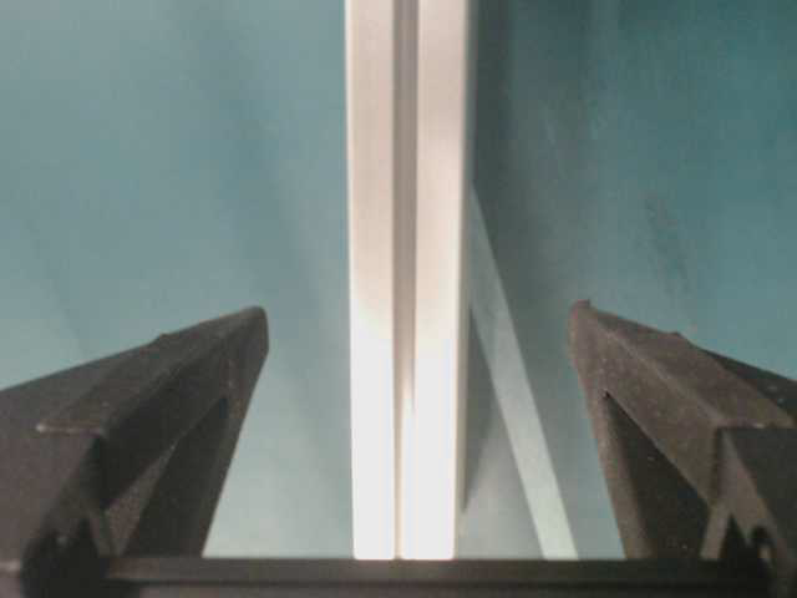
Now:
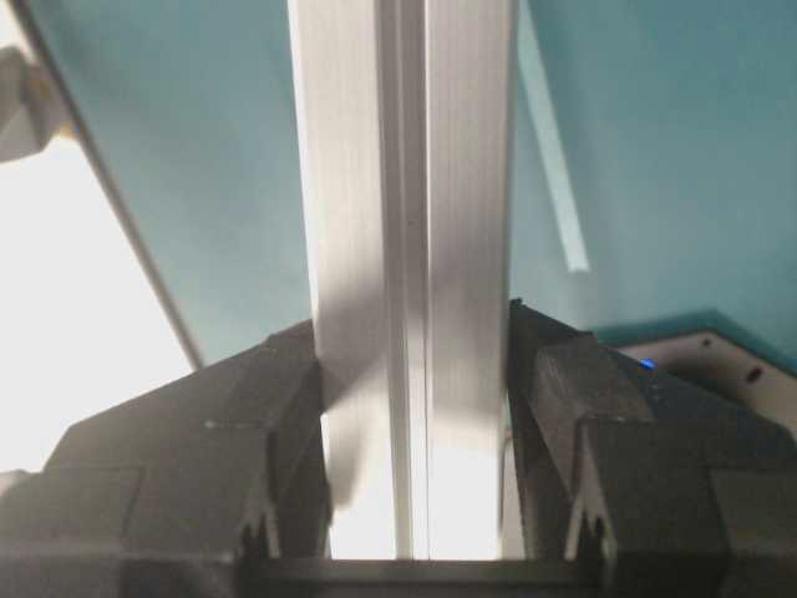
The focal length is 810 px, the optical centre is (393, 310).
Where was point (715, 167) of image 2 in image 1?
out of view
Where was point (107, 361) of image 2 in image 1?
out of view
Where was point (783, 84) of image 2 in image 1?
out of view
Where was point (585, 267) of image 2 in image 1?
out of view
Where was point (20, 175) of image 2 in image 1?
out of view
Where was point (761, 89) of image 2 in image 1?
out of view
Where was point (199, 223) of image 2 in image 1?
out of view
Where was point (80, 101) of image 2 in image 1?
out of view
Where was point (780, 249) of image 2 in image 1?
out of view
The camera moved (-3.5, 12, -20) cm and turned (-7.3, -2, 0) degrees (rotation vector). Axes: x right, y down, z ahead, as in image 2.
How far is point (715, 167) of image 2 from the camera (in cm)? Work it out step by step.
Match in image 1: out of view, so can't triangulate
Depth by eye ≈ 46.5 cm
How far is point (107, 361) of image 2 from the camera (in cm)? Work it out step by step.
Match in image 1: out of view, so can't triangulate
Depth by eye ≈ 56.7 cm
